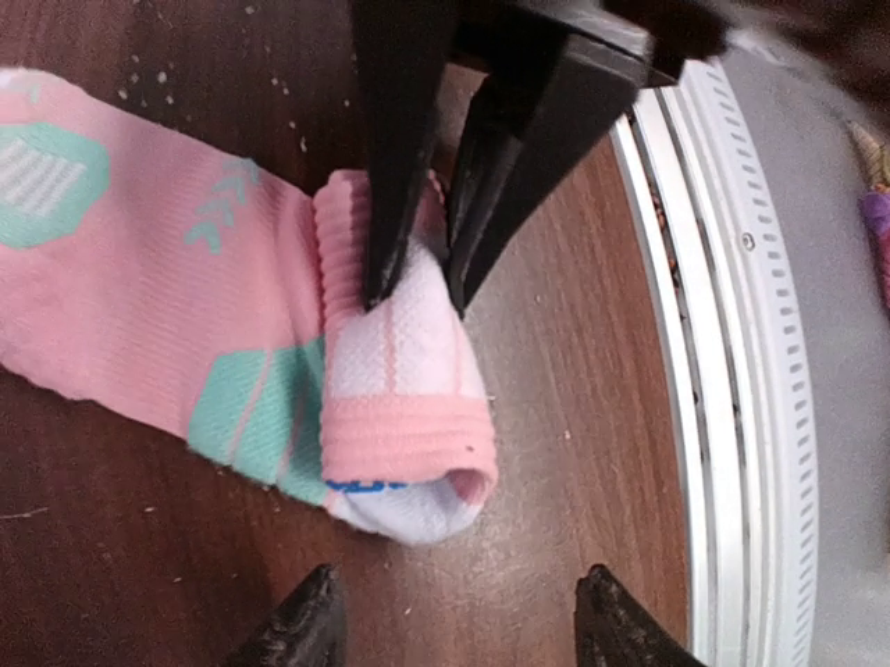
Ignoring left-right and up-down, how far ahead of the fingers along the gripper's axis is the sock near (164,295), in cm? 4.5 centimetres along the approach axis.
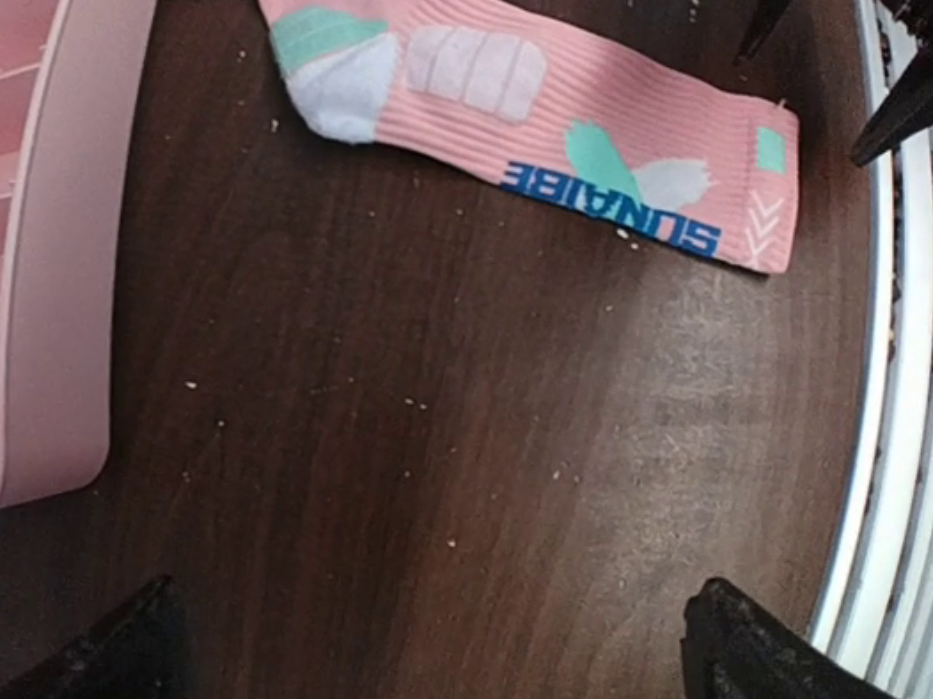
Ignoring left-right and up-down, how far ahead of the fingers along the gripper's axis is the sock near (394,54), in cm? 19.4 centimetres along the approach axis.
